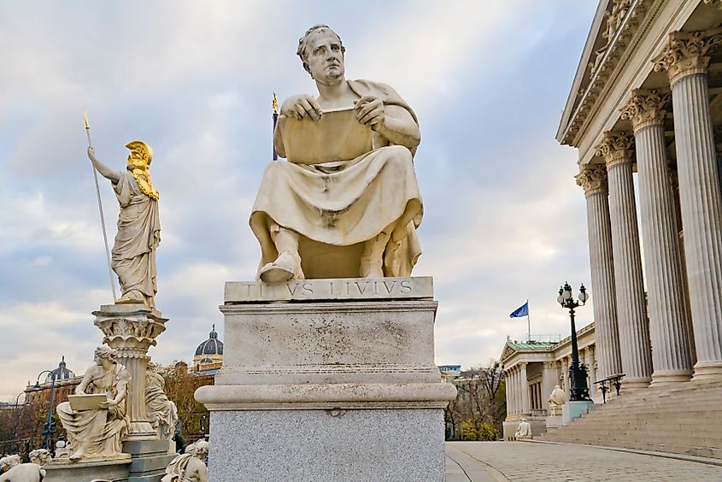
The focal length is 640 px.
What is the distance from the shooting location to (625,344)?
80.0ft

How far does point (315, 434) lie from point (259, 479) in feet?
1.29

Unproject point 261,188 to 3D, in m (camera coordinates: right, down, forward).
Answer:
(-0.68, -0.36, 4.39)

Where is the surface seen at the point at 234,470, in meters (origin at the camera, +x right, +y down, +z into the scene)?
(-0.71, 1.28, 3.58)

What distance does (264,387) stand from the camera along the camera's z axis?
3668 millimetres

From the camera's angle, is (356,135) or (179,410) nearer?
(356,135)

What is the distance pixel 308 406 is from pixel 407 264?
1.48 metres

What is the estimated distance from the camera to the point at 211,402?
3633 millimetres

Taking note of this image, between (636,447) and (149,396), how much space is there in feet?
37.6

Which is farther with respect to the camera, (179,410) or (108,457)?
(179,410)

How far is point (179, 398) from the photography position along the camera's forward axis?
4831 cm

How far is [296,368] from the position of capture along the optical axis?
148 inches

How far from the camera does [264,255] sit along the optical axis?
14.6ft

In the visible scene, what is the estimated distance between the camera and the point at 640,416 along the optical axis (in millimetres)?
17391

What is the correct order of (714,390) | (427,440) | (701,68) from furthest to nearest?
(701,68) → (714,390) → (427,440)

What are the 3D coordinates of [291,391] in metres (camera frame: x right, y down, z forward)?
(-0.39, 0.86, 3.64)

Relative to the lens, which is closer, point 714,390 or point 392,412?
point 392,412

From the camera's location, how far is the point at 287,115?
4.55 m

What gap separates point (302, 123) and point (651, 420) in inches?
602

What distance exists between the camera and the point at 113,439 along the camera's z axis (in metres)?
10.8

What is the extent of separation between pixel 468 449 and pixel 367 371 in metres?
13.3

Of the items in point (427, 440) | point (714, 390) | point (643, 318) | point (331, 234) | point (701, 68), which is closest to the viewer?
point (427, 440)

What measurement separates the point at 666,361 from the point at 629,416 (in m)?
3.37
